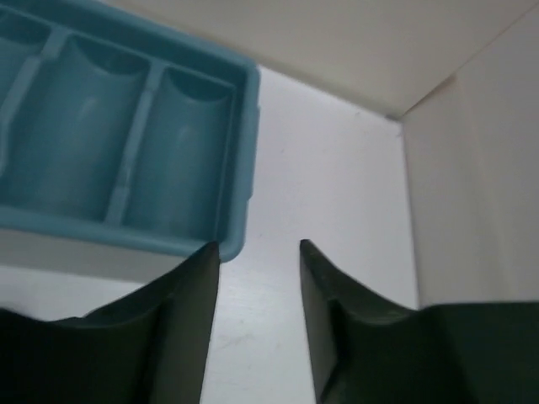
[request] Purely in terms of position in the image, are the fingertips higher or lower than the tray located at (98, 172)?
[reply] lower
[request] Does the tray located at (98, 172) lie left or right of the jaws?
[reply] left
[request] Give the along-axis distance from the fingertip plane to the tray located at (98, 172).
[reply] 212 millimetres
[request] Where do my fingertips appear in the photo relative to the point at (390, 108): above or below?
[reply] below
